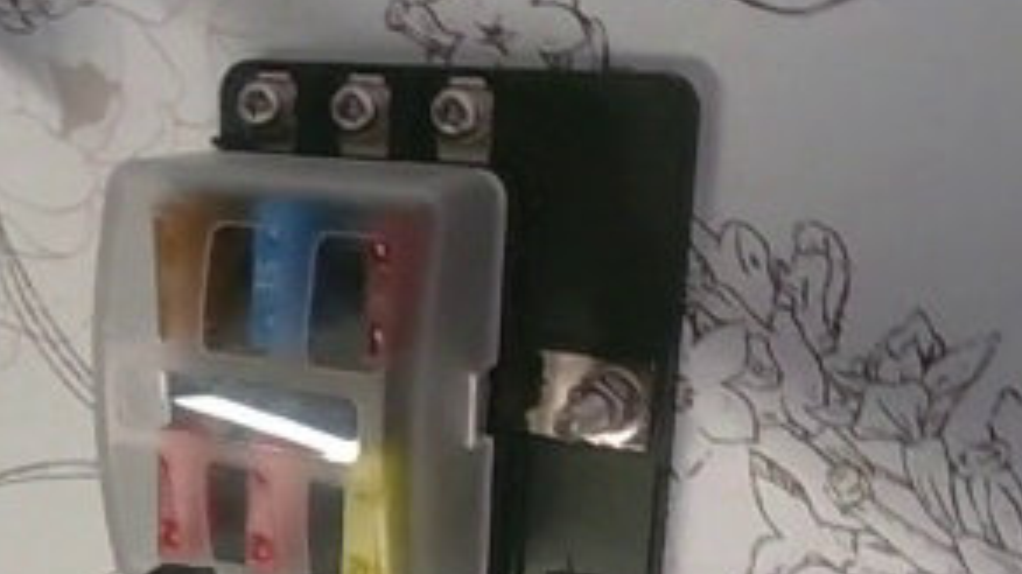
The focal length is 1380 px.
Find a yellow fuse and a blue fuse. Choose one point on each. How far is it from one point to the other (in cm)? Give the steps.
Yellow fuse: pixel (372, 495), depth ≈ 17.3 cm
Blue fuse: pixel (288, 225), depth ≈ 17.4 cm
Gap in the image plane ≈ 3.6 cm
Depth gap = 17.4 − 17.3 = 0.1 cm
Total distance = √(gap in the image plane² + depth gap²) = √(3.6² + 0.1²) = 3.6 cm
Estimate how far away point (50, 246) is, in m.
0.229
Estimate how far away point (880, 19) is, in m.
0.165
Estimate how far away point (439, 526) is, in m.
0.179
